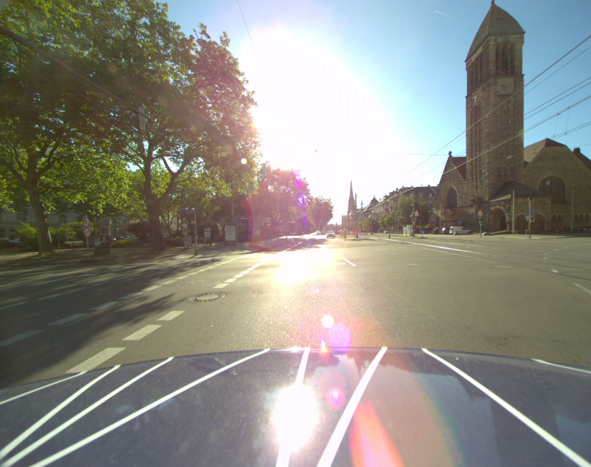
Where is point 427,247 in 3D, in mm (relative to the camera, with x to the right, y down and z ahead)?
(10717, 1119, 17824)

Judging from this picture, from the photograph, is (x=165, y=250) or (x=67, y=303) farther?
(x=165, y=250)

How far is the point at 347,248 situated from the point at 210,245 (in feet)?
48.0

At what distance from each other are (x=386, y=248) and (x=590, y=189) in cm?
6180

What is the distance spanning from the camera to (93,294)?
677 centimetres

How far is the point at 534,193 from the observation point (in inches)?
1580

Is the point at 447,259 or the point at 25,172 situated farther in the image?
the point at 25,172

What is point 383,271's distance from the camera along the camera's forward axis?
8.52 meters

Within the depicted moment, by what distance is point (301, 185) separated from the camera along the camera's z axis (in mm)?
58608

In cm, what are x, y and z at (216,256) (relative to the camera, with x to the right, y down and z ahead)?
(-572, 166, 1697)

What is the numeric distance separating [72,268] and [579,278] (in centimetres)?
2221

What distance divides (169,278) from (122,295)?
2195 mm

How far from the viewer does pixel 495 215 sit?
45283mm

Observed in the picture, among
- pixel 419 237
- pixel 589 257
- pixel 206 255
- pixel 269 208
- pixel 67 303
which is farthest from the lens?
pixel 269 208

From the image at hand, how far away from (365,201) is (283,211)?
77.3ft

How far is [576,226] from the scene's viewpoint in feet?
147

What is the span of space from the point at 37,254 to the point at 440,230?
6965 centimetres

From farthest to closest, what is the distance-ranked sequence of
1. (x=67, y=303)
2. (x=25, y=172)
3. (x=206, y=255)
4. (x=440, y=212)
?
(x=440, y=212) > (x=25, y=172) > (x=206, y=255) > (x=67, y=303)

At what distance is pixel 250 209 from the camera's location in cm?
5403

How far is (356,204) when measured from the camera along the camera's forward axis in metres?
37.4

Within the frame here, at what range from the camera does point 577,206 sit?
44.9m

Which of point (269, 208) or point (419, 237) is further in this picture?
point (269, 208)

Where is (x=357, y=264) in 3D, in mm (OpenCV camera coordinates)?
(2866, 1428, 10264)
